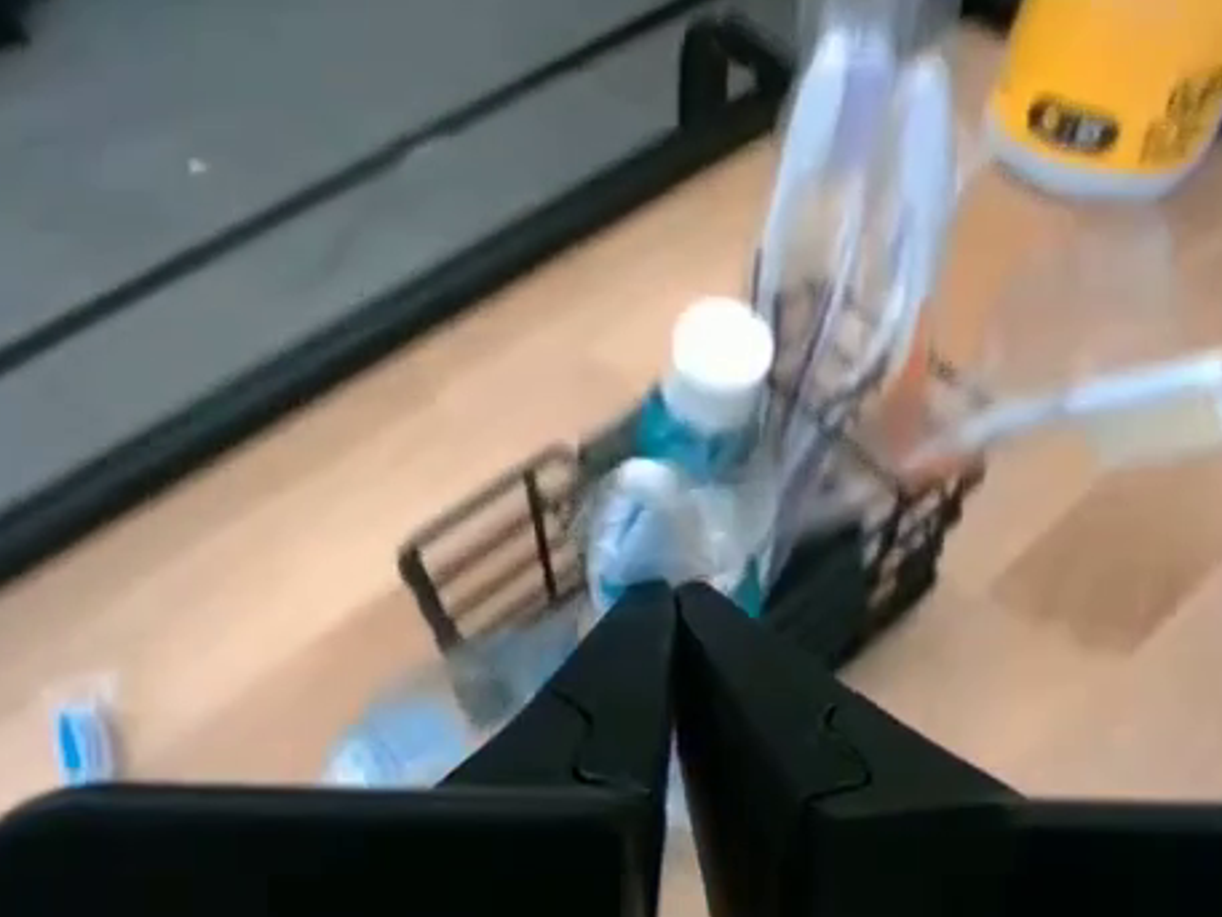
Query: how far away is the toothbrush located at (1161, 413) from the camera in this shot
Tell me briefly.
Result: Approximately 15.6 centimetres.
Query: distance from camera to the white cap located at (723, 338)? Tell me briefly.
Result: I'd say 19.7 centimetres.
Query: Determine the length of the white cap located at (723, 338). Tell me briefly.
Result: 3.1 centimetres.
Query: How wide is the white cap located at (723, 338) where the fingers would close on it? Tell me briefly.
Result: Best guess: 2.2 centimetres.
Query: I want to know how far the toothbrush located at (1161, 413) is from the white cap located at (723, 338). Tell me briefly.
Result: Somewhere around 8.6 centimetres.
